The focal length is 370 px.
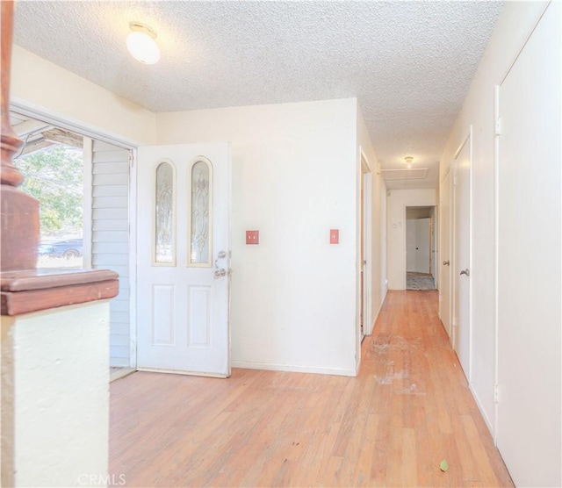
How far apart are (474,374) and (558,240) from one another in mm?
1790

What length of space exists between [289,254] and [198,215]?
0.87 metres

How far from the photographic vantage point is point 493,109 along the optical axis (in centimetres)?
215

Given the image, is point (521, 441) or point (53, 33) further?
point (53, 33)

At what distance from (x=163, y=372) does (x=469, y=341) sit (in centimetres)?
253

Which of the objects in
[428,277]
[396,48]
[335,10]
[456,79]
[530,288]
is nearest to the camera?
[530,288]

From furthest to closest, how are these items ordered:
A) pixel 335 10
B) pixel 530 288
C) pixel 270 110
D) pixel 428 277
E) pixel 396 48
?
pixel 428 277
pixel 270 110
pixel 396 48
pixel 335 10
pixel 530 288

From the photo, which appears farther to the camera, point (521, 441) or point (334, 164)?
point (334, 164)

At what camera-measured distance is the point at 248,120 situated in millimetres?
3402

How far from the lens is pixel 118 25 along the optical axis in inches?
83.1

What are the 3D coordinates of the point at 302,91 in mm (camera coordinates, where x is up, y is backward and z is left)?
(1231, -3027, -174)

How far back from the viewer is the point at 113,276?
58 centimetres

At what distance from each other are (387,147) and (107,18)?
368 cm

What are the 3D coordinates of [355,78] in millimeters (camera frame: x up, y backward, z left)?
(1221, -2764, -547)

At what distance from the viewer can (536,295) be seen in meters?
1.47

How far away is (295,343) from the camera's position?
328 cm

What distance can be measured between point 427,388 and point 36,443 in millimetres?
2946

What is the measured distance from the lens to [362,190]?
447 cm

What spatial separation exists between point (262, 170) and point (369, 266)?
2115 mm

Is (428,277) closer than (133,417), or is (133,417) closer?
(133,417)

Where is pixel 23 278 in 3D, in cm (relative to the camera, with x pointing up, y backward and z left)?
(-4, -44, 30)

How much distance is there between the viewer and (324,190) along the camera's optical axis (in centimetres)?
322

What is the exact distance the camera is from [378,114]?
3.60m
